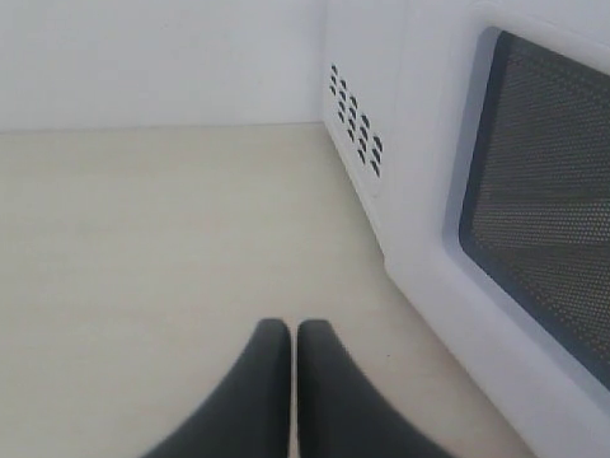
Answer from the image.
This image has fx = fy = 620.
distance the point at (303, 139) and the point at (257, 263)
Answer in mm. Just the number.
238
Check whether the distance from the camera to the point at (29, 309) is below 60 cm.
yes
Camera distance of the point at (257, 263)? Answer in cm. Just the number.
47.7
